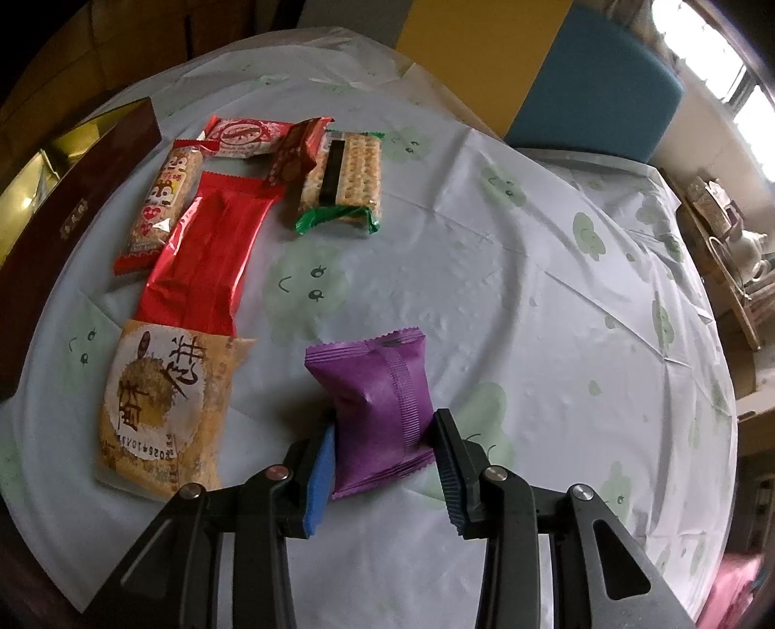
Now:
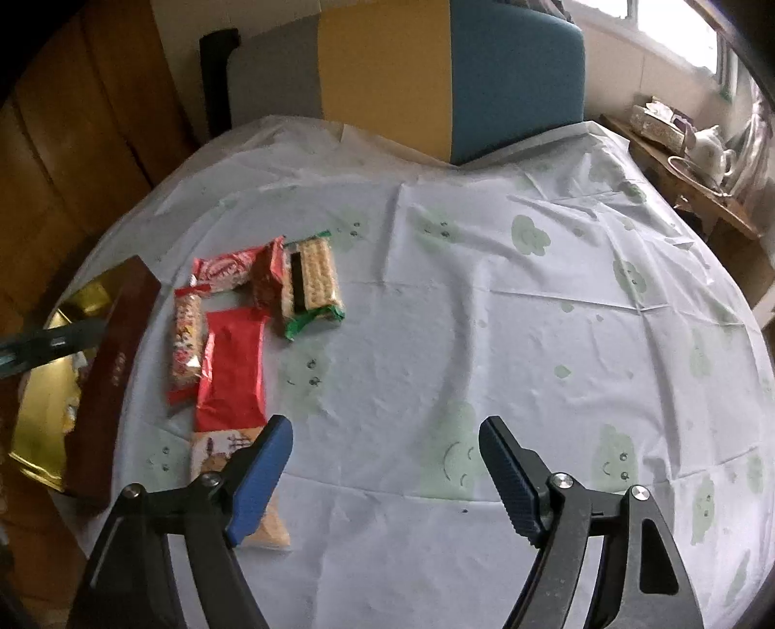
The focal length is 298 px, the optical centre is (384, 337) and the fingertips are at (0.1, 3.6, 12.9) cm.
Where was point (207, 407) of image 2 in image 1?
[159, 288]
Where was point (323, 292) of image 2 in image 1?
[363, 191]
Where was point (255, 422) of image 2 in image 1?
[216, 326]
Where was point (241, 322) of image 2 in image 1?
[242, 194]
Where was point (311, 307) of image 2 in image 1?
[342, 201]
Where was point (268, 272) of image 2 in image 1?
[301, 144]
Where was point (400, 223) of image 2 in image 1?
[465, 161]
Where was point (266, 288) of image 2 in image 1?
[292, 161]
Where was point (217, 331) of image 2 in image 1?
[208, 194]
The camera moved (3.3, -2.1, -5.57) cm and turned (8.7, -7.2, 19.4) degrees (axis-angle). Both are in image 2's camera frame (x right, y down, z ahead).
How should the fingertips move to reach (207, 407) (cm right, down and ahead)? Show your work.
In image 1: (159, 288)
Lens distortion: too large to triangulate
Depth ≈ 18.7 cm
Right of the camera ≈ -13.0 cm
Down from the camera ≈ 5.2 cm
From the fingertips = (right, down, depth) − fingertips = (-13.0, 5.2, 18.7) − (0.1, 3.6, 12.9) = (-13.1, 1.6, 5.8) cm
Would closing now pinch that exact spot? no
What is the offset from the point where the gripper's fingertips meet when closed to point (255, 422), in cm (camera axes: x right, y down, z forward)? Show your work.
In image 1: (216, 326)
Lens distortion: too large to triangulate
Depth ≈ 18.5 cm
Right of the camera ≈ -8.9 cm
Down from the camera ≈ 5.8 cm
From the fingertips = (right, down, depth) − fingertips = (-8.9, 5.8, 18.5) − (0.1, 3.6, 12.9) = (-9.0, 2.2, 5.6) cm
Would closing now pinch that exact spot? no
